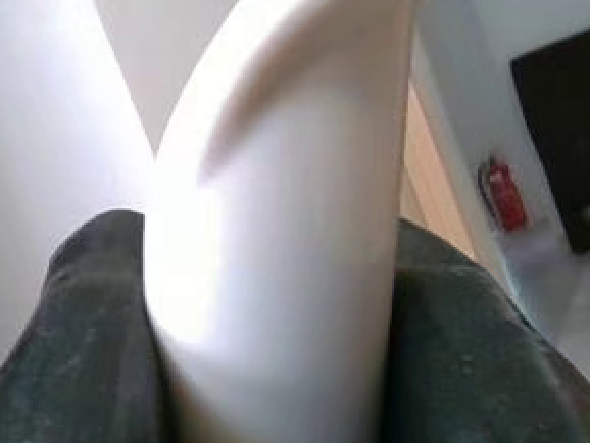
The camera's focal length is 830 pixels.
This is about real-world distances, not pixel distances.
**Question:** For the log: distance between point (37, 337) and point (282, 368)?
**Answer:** about 2.0 centimeters

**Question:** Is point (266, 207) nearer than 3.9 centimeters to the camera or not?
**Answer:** no

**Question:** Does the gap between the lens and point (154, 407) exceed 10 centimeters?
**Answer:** no

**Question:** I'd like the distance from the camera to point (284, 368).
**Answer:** about 6.5 centimeters

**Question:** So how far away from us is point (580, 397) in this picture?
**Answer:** about 6.5 centimeters

